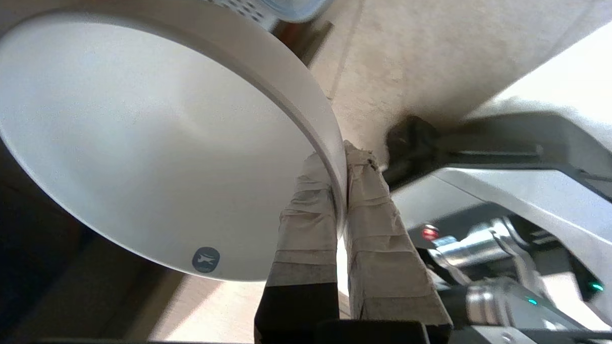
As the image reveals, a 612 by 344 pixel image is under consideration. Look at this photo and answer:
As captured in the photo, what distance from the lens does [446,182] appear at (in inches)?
19.14

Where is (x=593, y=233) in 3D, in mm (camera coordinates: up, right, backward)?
(-94, 442, -487)

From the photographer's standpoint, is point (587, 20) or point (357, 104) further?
point (357, 104)

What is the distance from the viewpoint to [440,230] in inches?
22.68

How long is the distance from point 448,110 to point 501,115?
9.9 centimetres

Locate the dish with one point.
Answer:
[138,133]

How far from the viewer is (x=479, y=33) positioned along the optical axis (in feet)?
1.827

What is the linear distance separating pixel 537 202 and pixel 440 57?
303mm

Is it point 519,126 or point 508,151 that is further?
point 519,126

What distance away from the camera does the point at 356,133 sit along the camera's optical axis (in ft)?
2.558

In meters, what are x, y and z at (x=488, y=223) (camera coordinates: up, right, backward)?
(-0.088, 0.313, -0.550)

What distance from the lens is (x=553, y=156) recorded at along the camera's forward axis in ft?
1.499

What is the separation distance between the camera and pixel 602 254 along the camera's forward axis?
0.503 metres

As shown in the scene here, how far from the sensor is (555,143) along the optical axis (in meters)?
0.485

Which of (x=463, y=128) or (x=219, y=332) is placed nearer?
(x=463, y=128)

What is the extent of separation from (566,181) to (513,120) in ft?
0.640

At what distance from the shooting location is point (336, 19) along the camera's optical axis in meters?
0.617

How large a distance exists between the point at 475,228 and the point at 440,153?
0.175m
